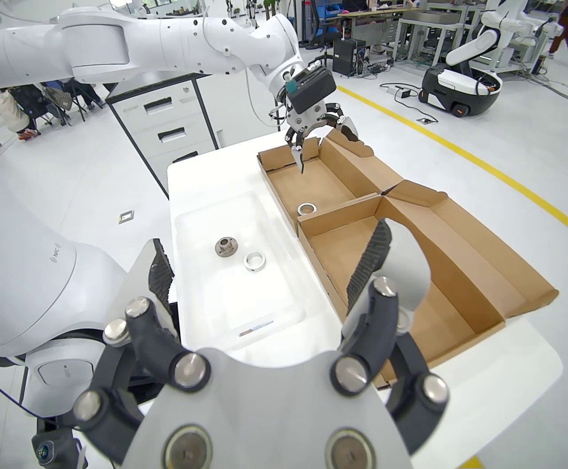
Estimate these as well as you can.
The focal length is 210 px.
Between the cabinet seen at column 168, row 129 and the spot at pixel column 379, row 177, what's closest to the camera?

the spot at pixel column 379, row 177

